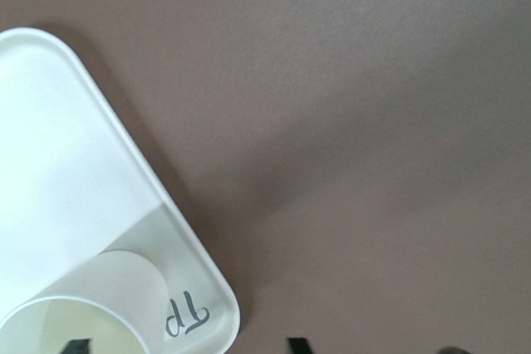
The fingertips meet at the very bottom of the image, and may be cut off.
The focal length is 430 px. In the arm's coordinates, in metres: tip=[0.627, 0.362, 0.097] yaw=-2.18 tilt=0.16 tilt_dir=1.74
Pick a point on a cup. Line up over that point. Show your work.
Cup: at (108, 303)
Going straight down, the gripper lands at: (214, 262)
Gap right in the picture ≈ -0.036 m
Gap up in the picture ≈ 0.013 m (measured parallel to the ground, though from here the point appears below the landing spot)
Picture right, in the arm's axes = (cos(yaw), sin(yaw)) = (cos(-2.18), sin(-2.18)) = (-0.572, -0.820)
Picture up, in the arm's axes = (-sin(yaw), cos(yaw)) = (0.820, -0.572)
Move = gap right * picture right + gap up * picture up = -0.036 * (-0.572, -0.820) + 0.013 * (0.820, -0.572) = (0.031, 0.022) m
New position = tip + move = (0.627, 0.362) + (0.031, 0.022) = (0.658, 0.384) m
Distance to move = sqrt(0.031^2 + 0.022^2) = 0.038 m
Already lined up (within 0.02 m)? 0.038 >= 0.02, so no
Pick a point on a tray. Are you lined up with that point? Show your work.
Tray: at (7, 177)
Going straight down, the gripper lands at: (214, 262)
Gap right in the picture ≈ -0.122 m
Gap up in the picture ≈ 0.050 m
Picture right, in the arm's axes = (cos(yaw), sin(yaw)) = (cos(-2.18), sin(-2.18)) = (-0.572, -0.820)
Picture up, in the arm's axes = (-sin(yaw), cos(yaw)) = (0.820, -0.572)
Move = gap right * picture right + gap up * picture up = -0.122 * (-0.572, -0.820) + 0.050 * (0.820, -0.572) = (0.111, 0.071) m
New position = tip + move = (0.627, 0.362) + (0.111, 0.071) = (0.738, 0.433) m
Distance to move = sqrt(0.111^2 + 0.071^2) = 0.132 m
Lined up (within 0.02 m)? 0.132 >= 0.02, so no
